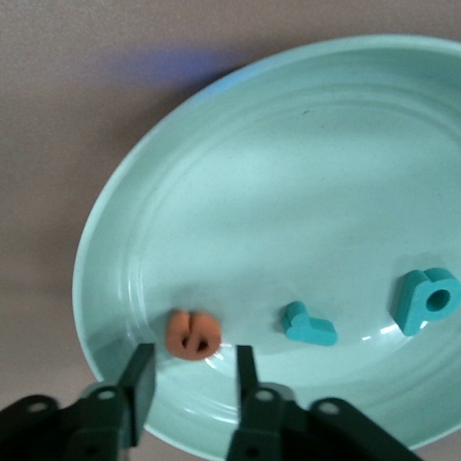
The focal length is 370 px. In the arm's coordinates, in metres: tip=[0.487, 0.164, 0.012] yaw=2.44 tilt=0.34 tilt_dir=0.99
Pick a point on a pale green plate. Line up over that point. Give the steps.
Pale green plate: pixel (344, 165)
Where the gripper would land: (196, 363)
Gap right in the picture ≈ 0.058 m
Gap up in the picture ≈ 0.087 m
Picture right, in the arm's axes = (cos(yaw), sin(yaw)) = (cos(2.44), sin(2.44)) = (-0.764, 0.645)
Picture up, in the arm's axes = (-sin(yaw), cos(yaw)) = (-0.645, -0.764)
Move = gap right × picture right + gap up × picture up = 0.058 × (-0.764, 0.645) + 0.087 × (-0.645, -0.764) = (-0.100, -0.029) m
Target = tip + move = (0.487, 0.164) + (-0.100, -0.029) = (0.387, 0.135) m
Distance to move = √((-0.100)² + (-0.029)²) = 0.104 m
Lined up before moving (within 0.02 m)? 0.104 ≥ 0.02, so no
